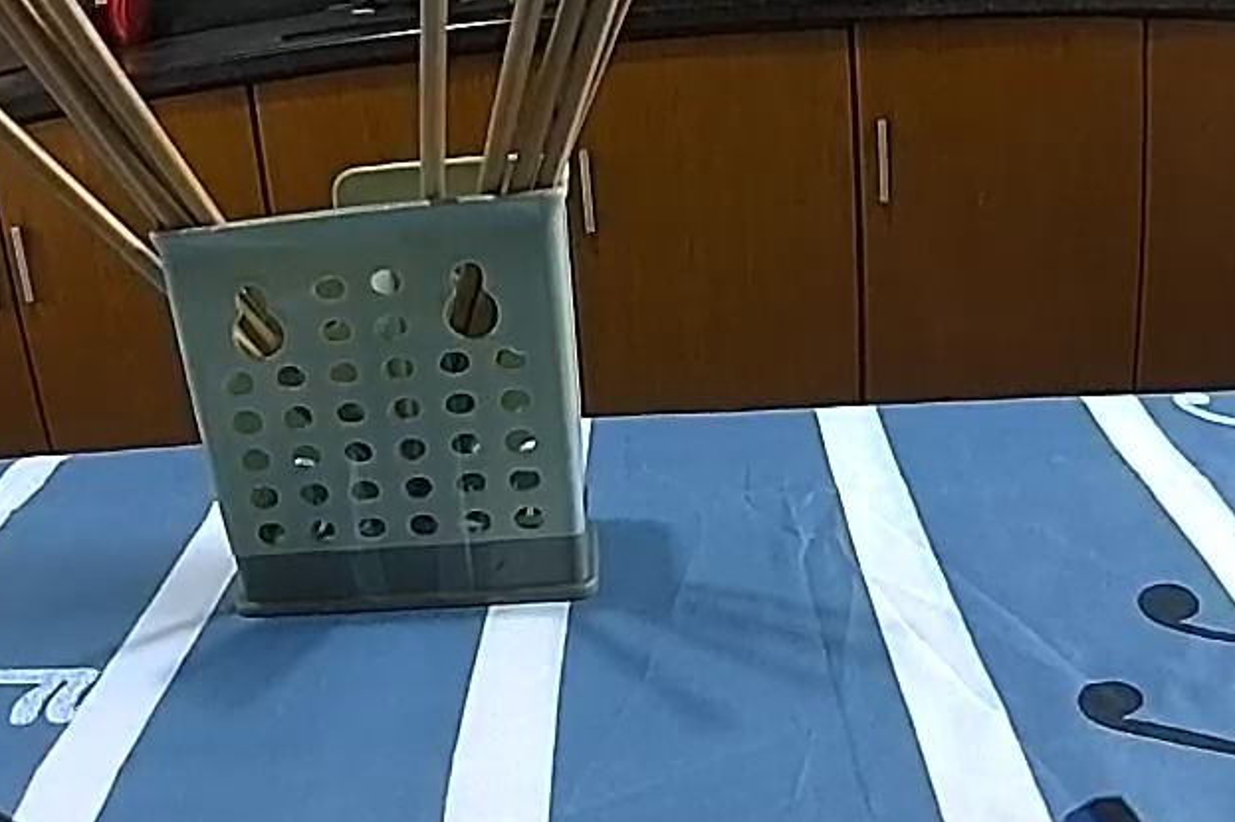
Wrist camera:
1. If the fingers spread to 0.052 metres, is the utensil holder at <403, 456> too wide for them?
Yes.
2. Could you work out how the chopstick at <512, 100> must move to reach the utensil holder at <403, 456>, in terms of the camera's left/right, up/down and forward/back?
Left by 0.037 metres; down by 0.100 metres; forward by 0.067 metres.
